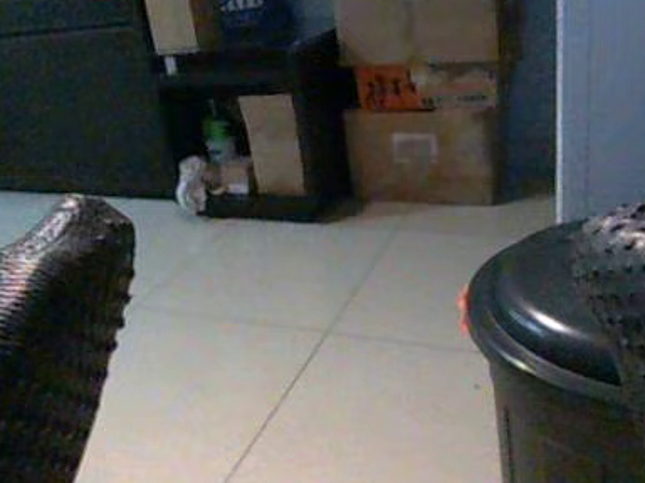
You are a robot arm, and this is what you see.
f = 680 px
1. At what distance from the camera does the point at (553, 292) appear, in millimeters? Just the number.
745
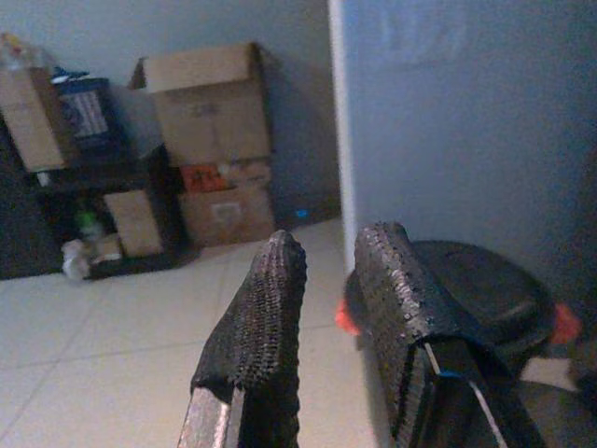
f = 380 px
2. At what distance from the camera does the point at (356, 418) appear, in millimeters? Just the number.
979
